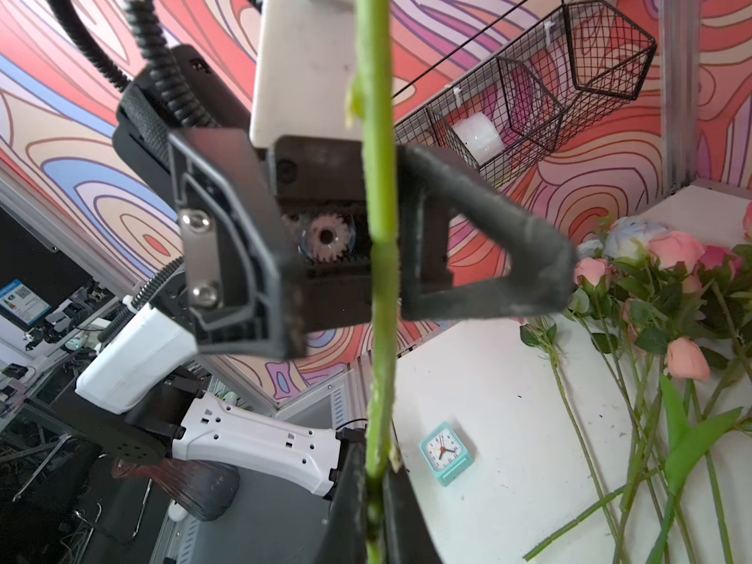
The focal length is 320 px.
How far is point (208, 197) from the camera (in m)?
0.092
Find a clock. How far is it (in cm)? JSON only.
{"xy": [449, 457], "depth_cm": 47.2}
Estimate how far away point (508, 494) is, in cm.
42.2
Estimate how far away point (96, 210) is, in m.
0.527
